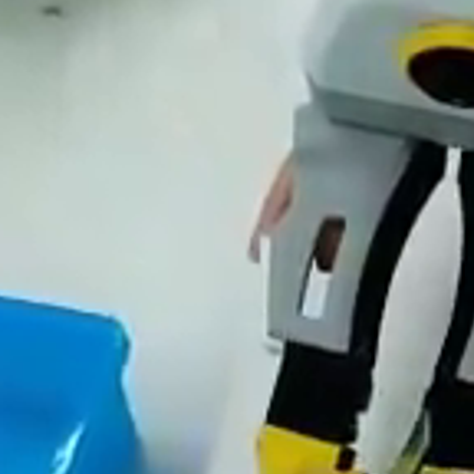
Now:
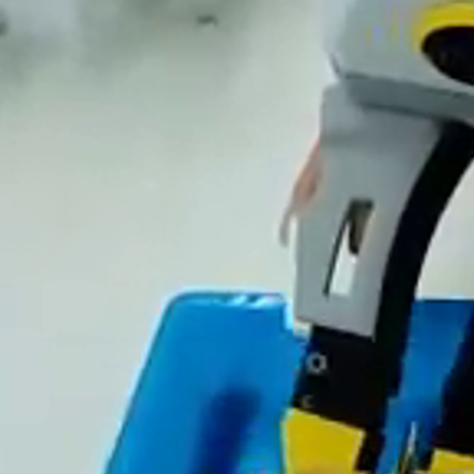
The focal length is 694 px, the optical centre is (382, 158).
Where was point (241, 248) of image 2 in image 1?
out of view
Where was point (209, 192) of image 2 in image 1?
out of view
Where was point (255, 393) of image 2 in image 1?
out of view
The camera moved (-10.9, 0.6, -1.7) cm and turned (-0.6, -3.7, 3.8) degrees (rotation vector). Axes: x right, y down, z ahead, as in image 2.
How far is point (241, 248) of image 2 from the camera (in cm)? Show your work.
In image 1: out of view, so can't triangulate
Estimated depth ≈ 33.7 cm
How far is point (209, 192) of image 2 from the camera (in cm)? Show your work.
In image 1: out of view, so can't triangulate
Estimated depth ≈ 37.8 cm
